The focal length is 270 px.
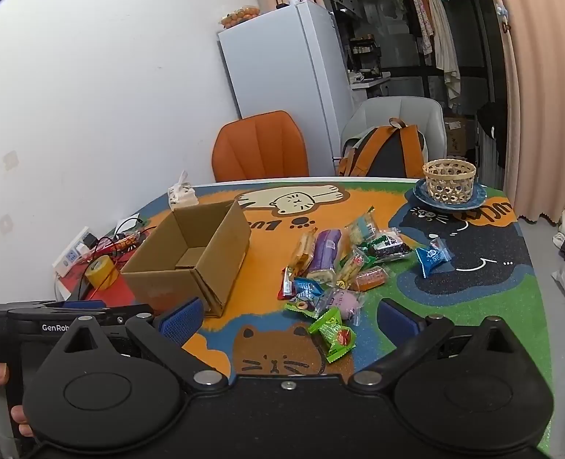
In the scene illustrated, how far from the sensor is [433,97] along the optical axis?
260.3 centimetres

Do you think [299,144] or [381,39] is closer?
[299,144]

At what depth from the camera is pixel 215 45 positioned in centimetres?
121.5

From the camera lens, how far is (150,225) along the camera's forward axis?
803mm

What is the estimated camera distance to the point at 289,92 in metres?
1.235

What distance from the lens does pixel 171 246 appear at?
521 mm

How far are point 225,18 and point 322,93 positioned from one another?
2.255ft

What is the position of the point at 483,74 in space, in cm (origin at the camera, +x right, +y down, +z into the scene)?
(224.9, -176.8, 205.4)

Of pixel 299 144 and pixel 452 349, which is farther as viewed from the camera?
pixel 299 144

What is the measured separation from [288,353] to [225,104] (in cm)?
136.5

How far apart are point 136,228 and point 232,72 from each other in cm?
99.0

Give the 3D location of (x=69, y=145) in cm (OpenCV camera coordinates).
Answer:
(-75.0, -29.9, 70.8)

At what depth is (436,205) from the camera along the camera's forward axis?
448 mm

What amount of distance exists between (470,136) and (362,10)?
1960 mm

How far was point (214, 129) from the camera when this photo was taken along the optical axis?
1.314 meters

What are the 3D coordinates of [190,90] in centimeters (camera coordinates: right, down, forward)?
(-44.8, -67.2, 114.0)

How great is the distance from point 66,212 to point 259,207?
2.292 feet

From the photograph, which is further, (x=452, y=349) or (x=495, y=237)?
(x=495, y=237)

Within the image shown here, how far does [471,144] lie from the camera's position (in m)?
2.284

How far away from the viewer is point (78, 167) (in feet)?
2.470

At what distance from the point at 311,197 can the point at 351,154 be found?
42.1 cm

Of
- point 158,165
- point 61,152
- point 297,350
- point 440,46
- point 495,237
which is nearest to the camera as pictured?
point 297,350

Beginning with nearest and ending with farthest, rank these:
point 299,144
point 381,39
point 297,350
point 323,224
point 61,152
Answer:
point 297,350, point 323,224, point 61,152, point 299,144, point 381,39
